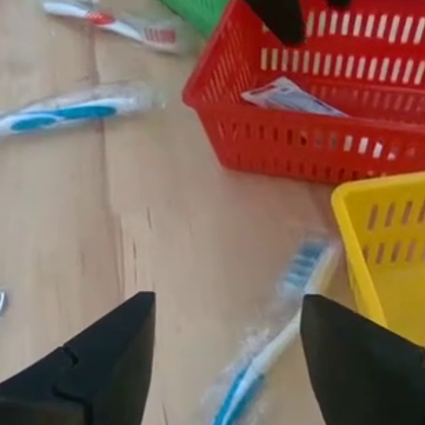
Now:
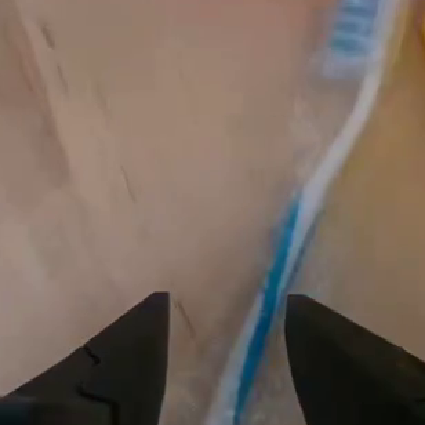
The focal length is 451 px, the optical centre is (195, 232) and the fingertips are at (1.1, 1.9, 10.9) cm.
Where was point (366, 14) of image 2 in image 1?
[307, 265]
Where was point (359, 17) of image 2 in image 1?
[303, 266]
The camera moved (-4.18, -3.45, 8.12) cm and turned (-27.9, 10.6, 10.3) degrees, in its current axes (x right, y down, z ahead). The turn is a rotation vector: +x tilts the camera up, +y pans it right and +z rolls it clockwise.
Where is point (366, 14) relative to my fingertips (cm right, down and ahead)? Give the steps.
In image 1: (307, 265)
Lens distortion: small
Corrected for the turn = (307, 265) rotated by (27.9, -10.6, -10.3) degrees = (210, 22)
Parallax in x = 210 - 366 = -156 px
Pixels from centre = 210 - 195 = 15 px
Depth = (focal length × move right - pixels from centre × move ahead) / parallax = (451 × (-4.18) - 15 × 8.12) / (-156) = (-1885.18 - 121.8) / (-156) = -2006.98 / (-156) = 12.9 cm
Right of the camera = (x - centre x) × depth / focal length = (366 - 195) × 12.9 / 451 = 4.9 cm
Down from the camera = (y - centre y) × depth / focal length = (14 - 232) × 12.9 / 451 = -6.2 cm
Offset = (right, down, depth) - fingertips = (4.9, -6.2, 12.9) - (1.1, 1.9, 10.9) = (3.8, -8.1, 2.0) cm
Between the fingers? no
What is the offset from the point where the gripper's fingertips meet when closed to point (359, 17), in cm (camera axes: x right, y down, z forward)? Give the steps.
In image 1: (303, 266)
Lens distortion: small
Corrected for the turn = (303, 266) rotated by (27.9, -10.6, -10.3) degrees = (206, 24)
Parallax in x = 206 - 359 = -153 px
Pixels from centre = 206 - 195 = 11 px
Depth = (focal length × move right - pixels from centre × move ahead) / parallax = (451 × (-4.18) - 11 × 8.12) / (-153) = (-1885.18 - 89.32) / (-153) = -1974.5 / (-153) = 12.9 cm
Right of the camera = (x - centre x) × depth / focal length = (359 - 195) × 12.9 / 451 = 4.7 cm
Down from the camera = (y - centre y) × depth / focal length = (17 - 232) × 12.9 / 451 = -6.1 cm
Offset = (right, down, depth) - fingertips = (4.7, -6.1, 12.9) - (1.1, 1.9, 10.9) = (3.6, -8.0, 2.0) cm
Between the fingers? no
